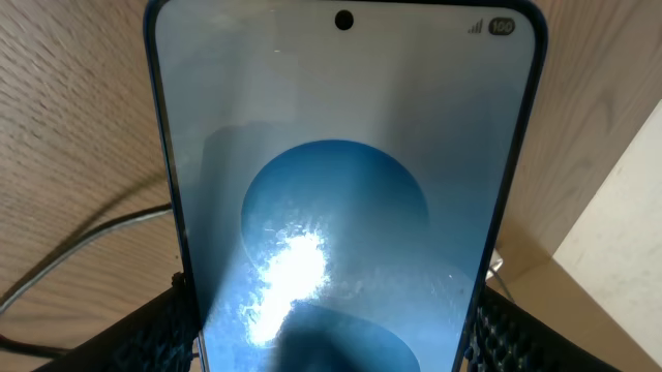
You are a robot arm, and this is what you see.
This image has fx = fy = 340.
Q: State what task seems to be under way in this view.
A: The gripper seems to be grasping or handling a smartphone.
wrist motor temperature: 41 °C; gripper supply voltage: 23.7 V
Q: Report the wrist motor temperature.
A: 41 °C
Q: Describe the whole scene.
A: A smartphone with a lit screen showing blue rounded shapes sits between two black gripper fingers, with a bright glare on its display. Behind it is a brown wood-grain surface with a dark cable on the left. A pale surface is visible on the right.
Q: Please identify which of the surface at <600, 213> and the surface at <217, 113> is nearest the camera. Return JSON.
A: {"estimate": "surface at <217, 113>"}
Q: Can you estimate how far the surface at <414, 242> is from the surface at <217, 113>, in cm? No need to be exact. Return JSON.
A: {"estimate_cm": 5}
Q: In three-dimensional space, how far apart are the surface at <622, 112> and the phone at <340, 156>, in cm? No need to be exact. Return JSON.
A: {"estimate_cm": 42}
